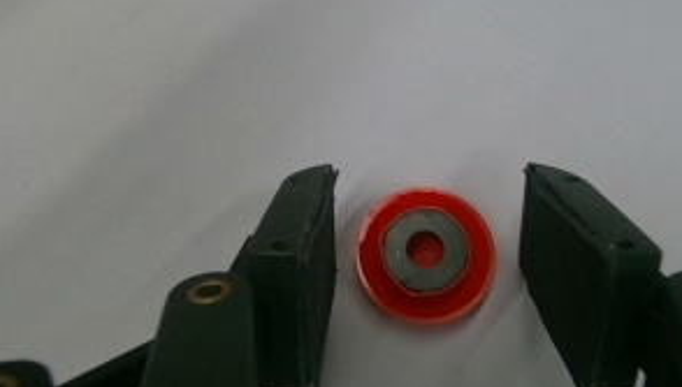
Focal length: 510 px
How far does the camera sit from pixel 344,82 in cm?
The camera is 13.0 cm from pixel 344,82.
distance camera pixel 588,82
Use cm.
12.7 cm.
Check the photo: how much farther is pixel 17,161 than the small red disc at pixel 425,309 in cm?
by 2.4 cm
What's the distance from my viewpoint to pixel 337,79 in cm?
Roughly 13.1 cm.
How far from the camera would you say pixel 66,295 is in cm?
Roughly 11.2 cm.
